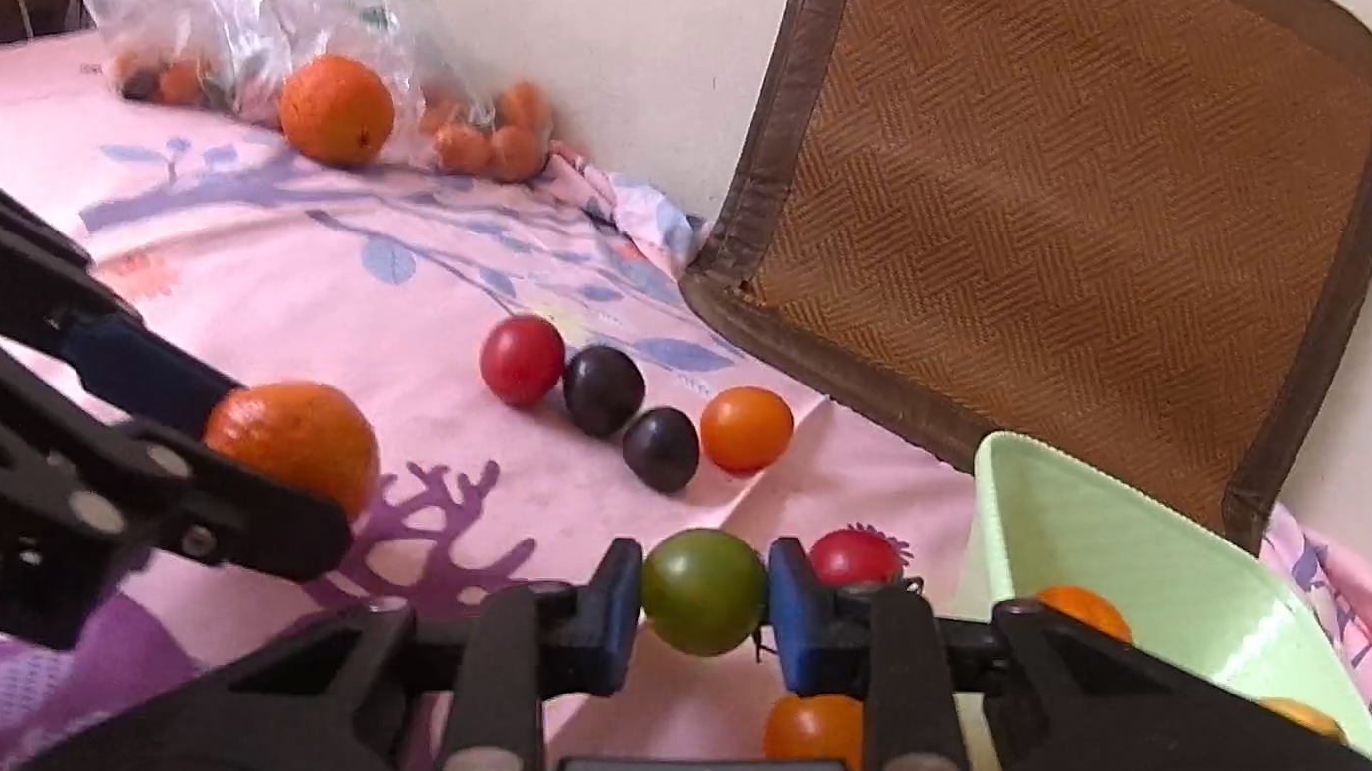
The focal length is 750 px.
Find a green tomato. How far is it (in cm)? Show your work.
Location: (704, 583)
Opposite edges: (703, 529), (703, 656)
Apparent size = 656 − 529 = 127 px
Real size ≈ 2.4 cm
Depth = focal length × real size / apparent size = 750 × 2.4 / 127 = 14.2 cm
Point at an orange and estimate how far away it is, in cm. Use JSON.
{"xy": [301, 435], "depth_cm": 13.0}
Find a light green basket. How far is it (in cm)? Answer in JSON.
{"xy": [1052, 521], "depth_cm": 24.3}
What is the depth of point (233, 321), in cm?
21.7
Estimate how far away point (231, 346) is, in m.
0.207
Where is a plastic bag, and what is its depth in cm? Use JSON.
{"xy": [213, 9], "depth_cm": 37.7}
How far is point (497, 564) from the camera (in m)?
0.180
